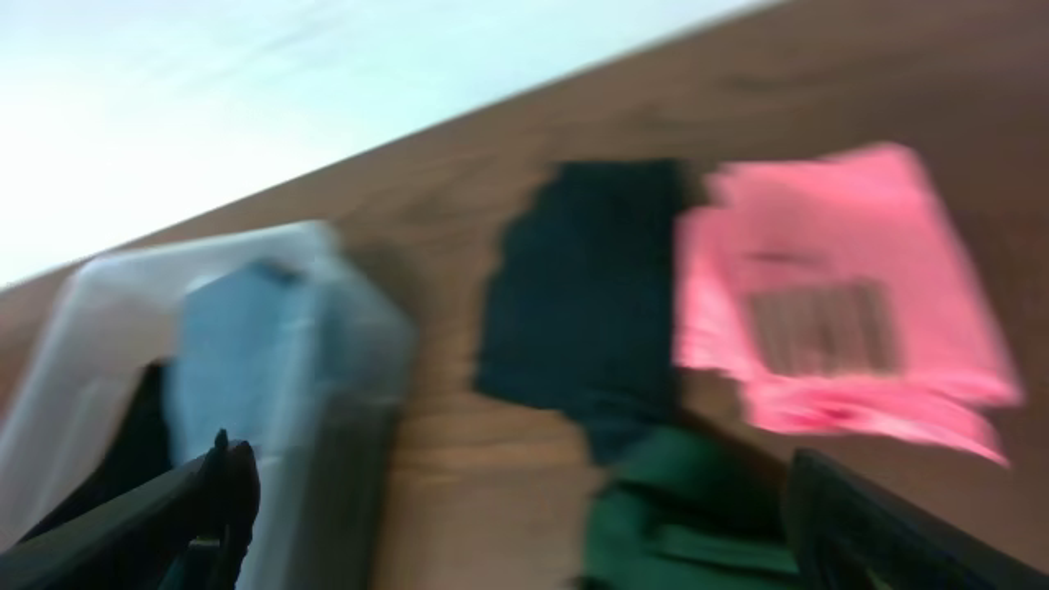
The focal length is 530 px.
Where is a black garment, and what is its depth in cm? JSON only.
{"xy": [574, 359], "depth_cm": 36.6}
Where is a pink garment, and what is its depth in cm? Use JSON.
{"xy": [843, 212], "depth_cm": 31.5}
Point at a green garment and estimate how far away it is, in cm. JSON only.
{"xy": [682, 526], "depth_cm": 29.7}
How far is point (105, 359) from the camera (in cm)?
44.1
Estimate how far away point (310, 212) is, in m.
0.574
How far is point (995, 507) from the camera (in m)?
0.263
